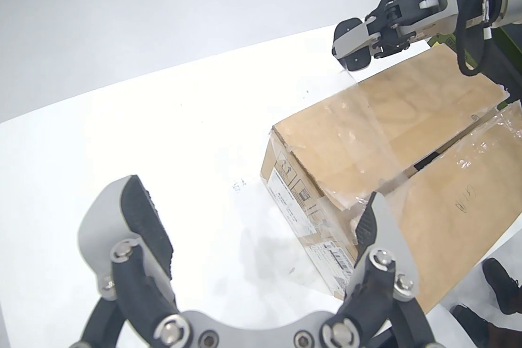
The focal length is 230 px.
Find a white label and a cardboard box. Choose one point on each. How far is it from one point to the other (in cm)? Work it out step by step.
White label: at (297, 211), depth ≈ 30.7 cm
Cardboard box: at (370, 137), depth ≈ 24.5 cm
Gap in the image plane ≈ 11.4 cm
Depth gap = 30.7 - 24.5 = 6.2 cm
Straight-line distance = sqrt(gap in the image plane^2 + depth gap^2) = sqrt(11.4^2 + 6.2^2) = 13.0 cm
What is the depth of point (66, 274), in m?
0.324
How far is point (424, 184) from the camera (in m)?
0.240
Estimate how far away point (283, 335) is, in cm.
6.0
